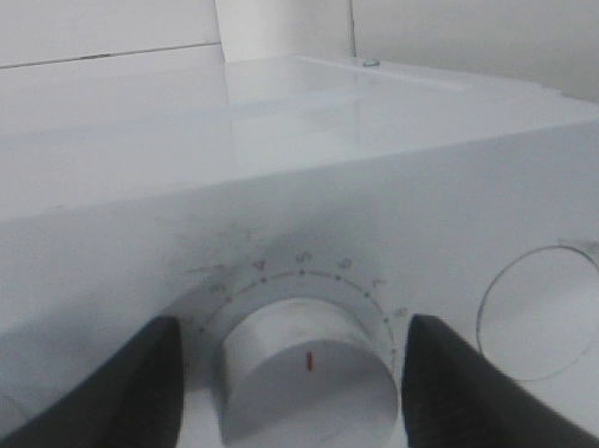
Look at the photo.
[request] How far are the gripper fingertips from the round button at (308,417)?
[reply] 1.2 cm
